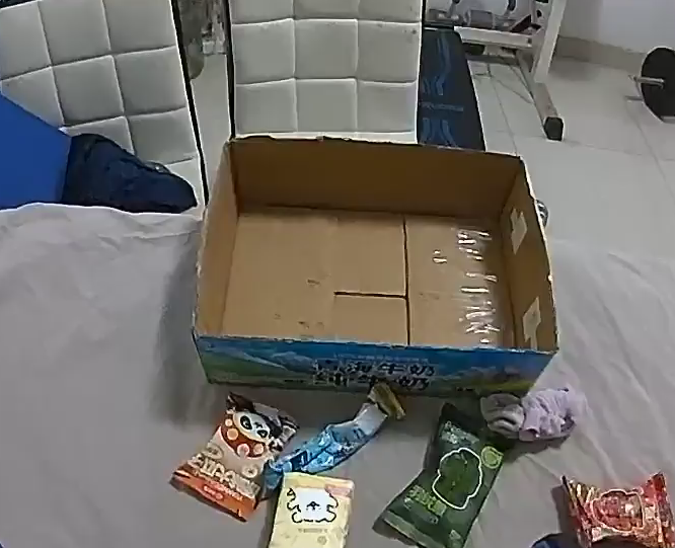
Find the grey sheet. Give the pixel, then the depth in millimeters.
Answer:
[18, 396], 467 millimeters

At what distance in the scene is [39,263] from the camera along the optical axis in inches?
21.92

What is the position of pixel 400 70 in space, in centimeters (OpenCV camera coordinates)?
(11.4, -35.1, 102.9)

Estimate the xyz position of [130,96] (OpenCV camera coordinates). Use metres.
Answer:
(-0.324, -0.291, 0.932)

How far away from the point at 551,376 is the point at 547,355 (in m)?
0.097

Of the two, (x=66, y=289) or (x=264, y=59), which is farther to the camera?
(x=264, y=59)

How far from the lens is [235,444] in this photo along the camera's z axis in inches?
17.66

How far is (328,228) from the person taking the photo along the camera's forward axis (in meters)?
0.604

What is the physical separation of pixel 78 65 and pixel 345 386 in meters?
0.697

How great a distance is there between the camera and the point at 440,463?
445 mm

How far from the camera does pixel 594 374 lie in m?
0.525

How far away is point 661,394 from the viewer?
51.6 centimetres

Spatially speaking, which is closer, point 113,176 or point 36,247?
point 36,247

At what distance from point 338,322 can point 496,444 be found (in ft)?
0.559

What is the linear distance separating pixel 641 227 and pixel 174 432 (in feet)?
4.725

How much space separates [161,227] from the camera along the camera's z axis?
0.595m

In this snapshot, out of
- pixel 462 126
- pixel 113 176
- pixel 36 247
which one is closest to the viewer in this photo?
pixel 36 247

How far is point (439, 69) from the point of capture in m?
1.611
